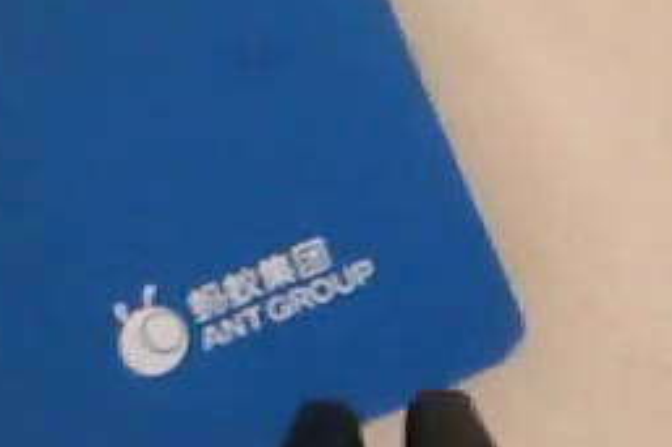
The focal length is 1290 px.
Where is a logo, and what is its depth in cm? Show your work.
Location: (155, 338)
Edge pixels: (117, 353), (180, 316)
Span in pixels = sqrt((180 - 117)^2 + (353 - 316)^2) = 73 px
Physical span: about 1.0 cm
Distance from the camera = focal length * physical span / span in pixels = 1290 * 1.0 / 73 = 17.7 cm
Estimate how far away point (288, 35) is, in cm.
19.0
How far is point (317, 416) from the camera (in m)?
0.112
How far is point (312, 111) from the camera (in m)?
0.188
